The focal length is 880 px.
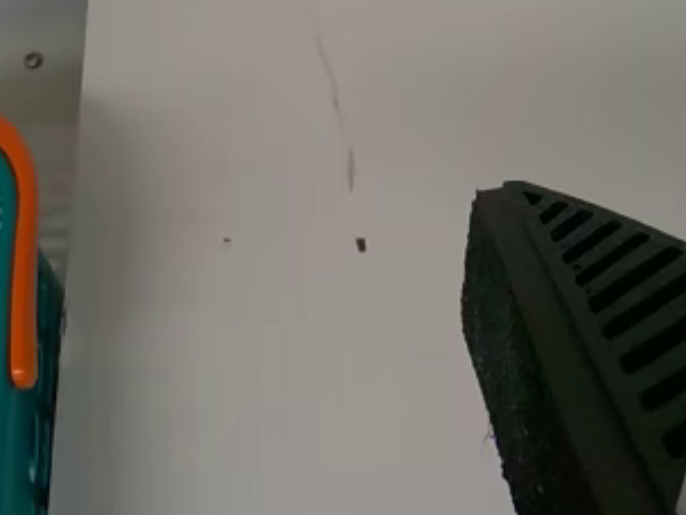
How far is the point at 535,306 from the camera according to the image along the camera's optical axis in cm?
9.9

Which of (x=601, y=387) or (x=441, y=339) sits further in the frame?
(x=441, y=339)

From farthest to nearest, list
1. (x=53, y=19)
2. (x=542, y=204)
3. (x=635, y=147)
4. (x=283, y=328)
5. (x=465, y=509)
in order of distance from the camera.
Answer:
(x=53, y=19) → (x=635, y=147) → (x=283, y=328) → (x=465, y=509) → (x=542, y=204)

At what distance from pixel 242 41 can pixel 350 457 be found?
7.69 inches

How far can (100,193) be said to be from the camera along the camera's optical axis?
1.280 feet

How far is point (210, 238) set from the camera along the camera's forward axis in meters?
0.38

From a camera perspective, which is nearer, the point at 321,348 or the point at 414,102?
the point at 321,348

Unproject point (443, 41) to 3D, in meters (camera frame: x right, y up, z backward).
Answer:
(0.047, 0.102, -0.412)

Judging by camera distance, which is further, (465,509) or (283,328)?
(283,328)

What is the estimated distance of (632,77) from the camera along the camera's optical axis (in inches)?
15.91

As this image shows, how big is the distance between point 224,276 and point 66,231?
0.461 feet

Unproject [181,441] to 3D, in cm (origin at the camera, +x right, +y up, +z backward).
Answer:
(-6.4, -7.1, -35.5)

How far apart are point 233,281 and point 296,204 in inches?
1.71

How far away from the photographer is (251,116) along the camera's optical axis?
0.40m

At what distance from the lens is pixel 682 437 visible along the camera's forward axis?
0.08 metres

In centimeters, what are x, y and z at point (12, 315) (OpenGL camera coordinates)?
(-11.5, -2.0, -30.3)

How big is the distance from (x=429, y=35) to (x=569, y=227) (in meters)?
0.32

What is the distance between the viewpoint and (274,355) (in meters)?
0.37

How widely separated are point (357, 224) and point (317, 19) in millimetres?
107

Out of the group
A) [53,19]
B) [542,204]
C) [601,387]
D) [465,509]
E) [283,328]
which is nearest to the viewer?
[601,387]

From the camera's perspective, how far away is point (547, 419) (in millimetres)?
90

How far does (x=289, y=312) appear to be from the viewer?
0.37 m

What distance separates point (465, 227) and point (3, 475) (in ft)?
0.67
